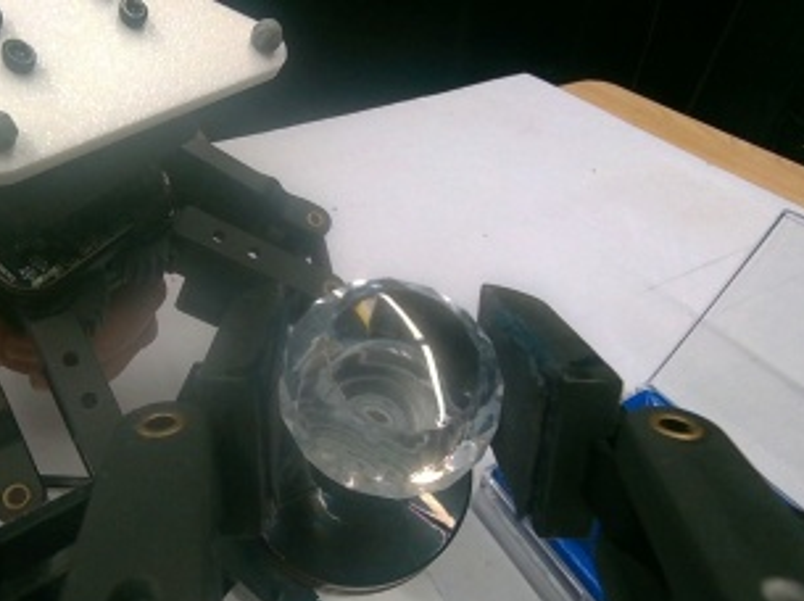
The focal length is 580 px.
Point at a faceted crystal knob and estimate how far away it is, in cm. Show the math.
Position in the image: (388, 383)
Endpoints: (285, 368), (497, 410)
Size in pixels = √((497 − 285)² + (410 − 368)²) = 216 px
Real size ≈ 3.3 cm
Distance = focal length × real size ÷ size in pixels = 580 × 3.3 ÷ 216 = 8.9 cm
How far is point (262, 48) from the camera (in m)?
0.107
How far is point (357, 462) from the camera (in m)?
0.085
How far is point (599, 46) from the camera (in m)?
1.259
